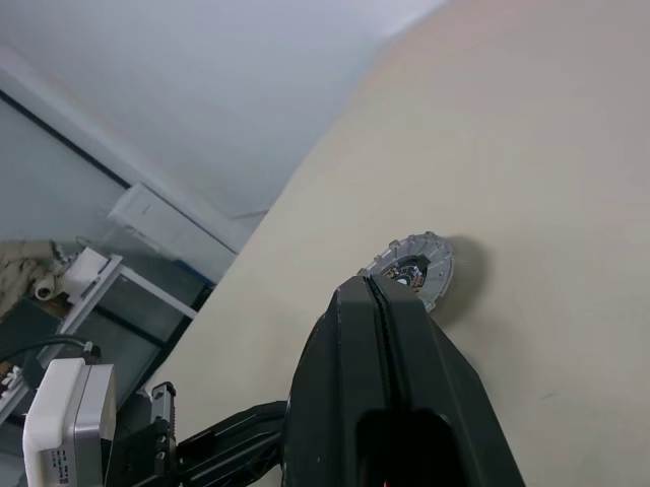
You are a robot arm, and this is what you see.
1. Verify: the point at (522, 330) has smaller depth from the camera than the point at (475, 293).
yep
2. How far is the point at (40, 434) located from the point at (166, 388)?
Estimated: 0.10m.
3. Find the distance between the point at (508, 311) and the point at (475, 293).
0.03m
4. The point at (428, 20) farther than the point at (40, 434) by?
0.55m, approximately.
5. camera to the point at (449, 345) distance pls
Maybe 0.07m.
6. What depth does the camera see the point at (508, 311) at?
Somewhere near 0.24m.
